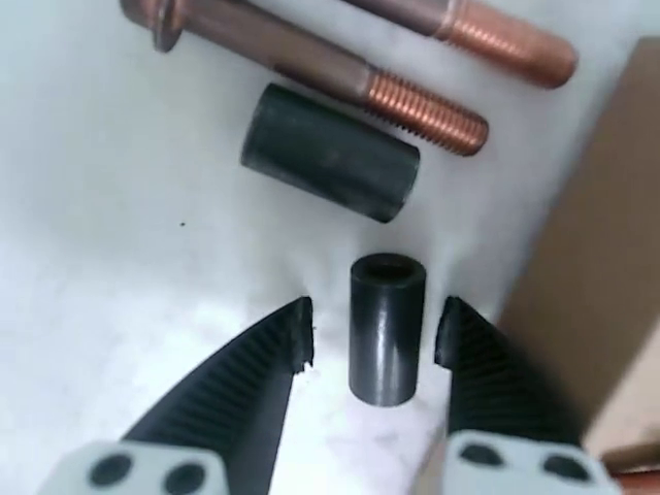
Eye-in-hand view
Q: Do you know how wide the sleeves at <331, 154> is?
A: 2.1 cm
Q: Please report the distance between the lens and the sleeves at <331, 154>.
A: 11.3 cm
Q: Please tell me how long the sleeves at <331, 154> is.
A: 4.3 cm
